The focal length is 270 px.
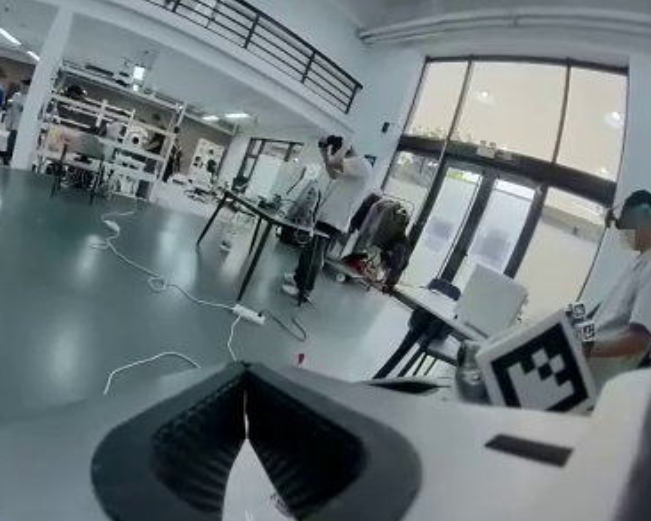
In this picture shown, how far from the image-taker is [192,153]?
23.999ft

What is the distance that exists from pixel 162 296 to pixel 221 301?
0.478 m

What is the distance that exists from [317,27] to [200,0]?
251.1cm

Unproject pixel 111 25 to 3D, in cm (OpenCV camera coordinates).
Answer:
(-270.6, -327.1, 205.4)

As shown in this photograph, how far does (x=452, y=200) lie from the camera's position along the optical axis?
4.248m

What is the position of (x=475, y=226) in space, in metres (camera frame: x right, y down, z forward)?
(2.250, -0.453, 3.982)

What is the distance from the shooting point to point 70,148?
6.659ft

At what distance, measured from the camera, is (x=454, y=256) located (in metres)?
4.134

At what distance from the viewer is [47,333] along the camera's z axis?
2.617ft

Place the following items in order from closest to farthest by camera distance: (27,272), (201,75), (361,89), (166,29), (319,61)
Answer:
(27,272), (166,29), (201,75), (319,61), (361,89)

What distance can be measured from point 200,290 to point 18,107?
4763 mm

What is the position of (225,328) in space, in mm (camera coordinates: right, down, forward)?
(-645, 465, 1684)

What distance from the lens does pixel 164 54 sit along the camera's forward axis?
2948 millimetres

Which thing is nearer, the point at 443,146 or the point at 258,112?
the point at 443,146

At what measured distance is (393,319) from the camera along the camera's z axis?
11.353ft

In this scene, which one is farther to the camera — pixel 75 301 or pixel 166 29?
pixel 166 29

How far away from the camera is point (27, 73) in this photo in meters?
3.355

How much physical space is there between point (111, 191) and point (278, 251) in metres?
2.722

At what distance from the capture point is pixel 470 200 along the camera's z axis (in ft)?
13.350

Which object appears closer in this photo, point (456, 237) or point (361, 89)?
point (456, 237)

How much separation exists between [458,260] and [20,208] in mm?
5466

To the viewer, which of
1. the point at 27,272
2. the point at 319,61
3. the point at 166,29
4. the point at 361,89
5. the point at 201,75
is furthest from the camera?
the point at 361,89

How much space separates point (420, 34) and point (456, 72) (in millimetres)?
916
